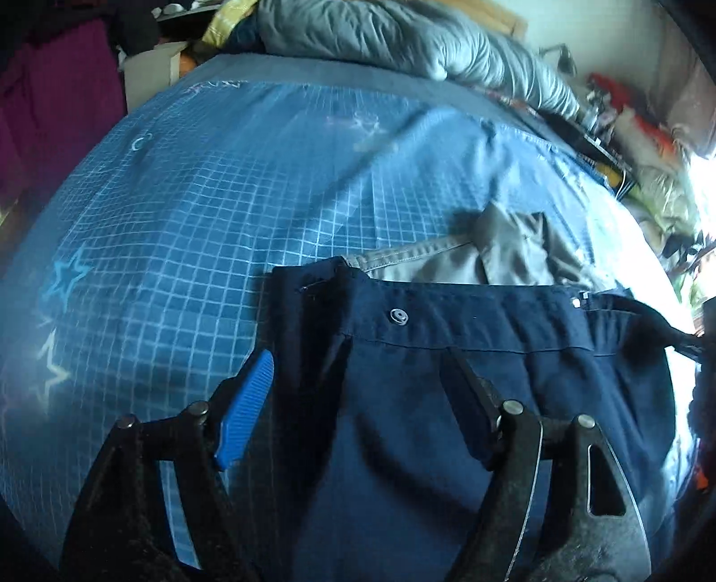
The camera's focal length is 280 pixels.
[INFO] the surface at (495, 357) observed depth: 15.8 centimeters
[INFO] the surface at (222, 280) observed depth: 17.1 centimeters
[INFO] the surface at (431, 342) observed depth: 16.0 centimeters
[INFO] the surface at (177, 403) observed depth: 12.2 centimeters
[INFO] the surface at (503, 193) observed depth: 32.4 centimeters
